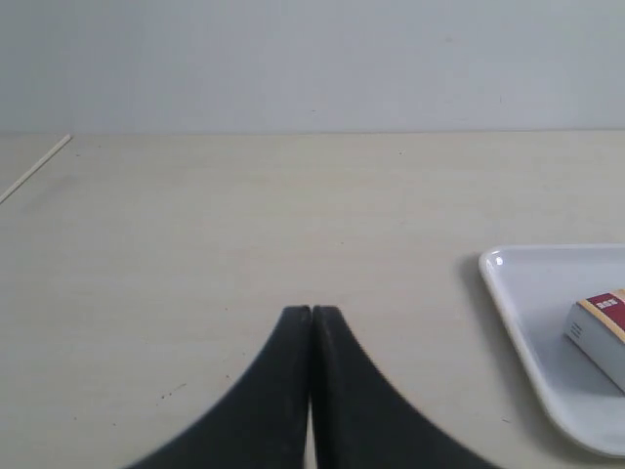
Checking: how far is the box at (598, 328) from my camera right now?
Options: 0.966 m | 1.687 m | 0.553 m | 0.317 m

0.317 m

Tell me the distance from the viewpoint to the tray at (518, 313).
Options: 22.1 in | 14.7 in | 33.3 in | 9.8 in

14.7 in

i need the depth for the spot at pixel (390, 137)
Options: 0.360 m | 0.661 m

0.661 m

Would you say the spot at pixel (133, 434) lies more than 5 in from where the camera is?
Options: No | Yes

Yes

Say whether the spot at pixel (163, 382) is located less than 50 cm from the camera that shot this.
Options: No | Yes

Yes

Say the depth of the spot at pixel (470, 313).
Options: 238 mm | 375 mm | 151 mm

375 mm

